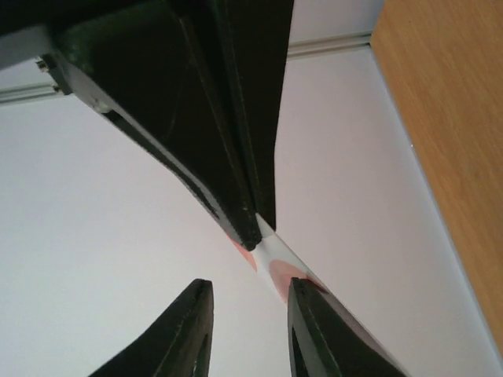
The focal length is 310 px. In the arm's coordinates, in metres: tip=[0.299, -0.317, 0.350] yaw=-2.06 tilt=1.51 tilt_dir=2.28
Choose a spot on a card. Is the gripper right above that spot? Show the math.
Card: at (271, 263)
Spot straight below the gripper: (291, 289)
Error right in the image: about -0.006 m
Error up in the image: about -0.011 m, ignoring height (the point only appears above the landing spot because of the viewpoint)
Image right, in the arm's axes = (cos(yaw), sin(yaw)) = (cos(-2.06), sin(-2.06)) = (-0.470, -0.883)
Image up, in the arm's axes = (-sin(yaw), cos(yaw)) = (0.883, -0.470)
Move = error right * image right + error up * image up = -0.006 * (-0.470, -0.883) + (-0.011) * (0.883, -0.470) = (-0.007, 0.010) m
New position = tip + move = (0.299, -0.317) + (-0.007, 0.010) = (0.292, -0.307) m
Length of the move = sqrt((-0.007)^2 + 0.010^2) = 0.012 m
Lined up (within 0.02 m)? 0.012 < 0.02, so yes
